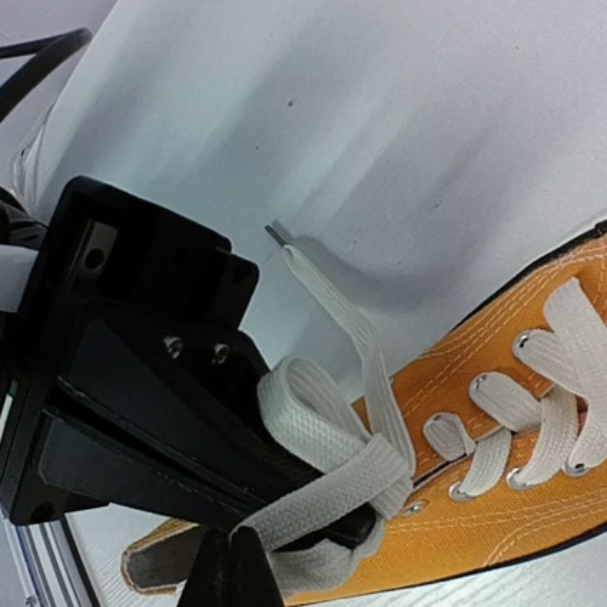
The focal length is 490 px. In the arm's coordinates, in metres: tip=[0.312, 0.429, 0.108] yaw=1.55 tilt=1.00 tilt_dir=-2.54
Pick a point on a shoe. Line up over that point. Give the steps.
Shoe: pixel (547, 424)
Where the gripper would land: (426, 488)
Error right in the image ≈ 0.054 m
Error up in the image ≈ 0.021 m
Image right, in the arm's axes = (cos(yaw), sin(yaw)) = (cos(1.55), sin(1.55)) = (0.021, 1.000)
Image up, in the arm's axes = (-sin(yaw), cos(yaw)) = (-1.000, 0.021)
Move = error right × image right + error up × image up = 0.054 × (0.021, 1.000) + 0.021 × (-1.000, 0.021) = (-0.020, 0.054) m
New position = tip + move = (0.312, 0.429) + (-0.020, 0.054) = (0.292, 0.483) m
Distance to move = √((-0.020)² + 0.054²) = 0.058 m
Already lined up (within 0.02 m)? 0.058 ≥ 0.02, so no
